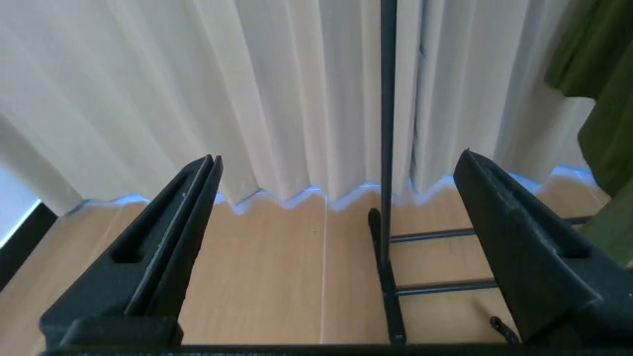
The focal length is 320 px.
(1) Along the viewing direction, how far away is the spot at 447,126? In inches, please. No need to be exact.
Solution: Around 36 in.
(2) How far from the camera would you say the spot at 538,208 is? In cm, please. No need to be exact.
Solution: Around 12 cm.
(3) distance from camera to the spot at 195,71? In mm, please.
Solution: Around 825 mm.
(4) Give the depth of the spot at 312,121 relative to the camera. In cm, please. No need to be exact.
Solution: Around 94 cm.
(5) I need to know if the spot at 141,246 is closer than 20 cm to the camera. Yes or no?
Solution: Yes.
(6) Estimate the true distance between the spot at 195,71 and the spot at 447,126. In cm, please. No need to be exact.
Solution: Around 70 cm.
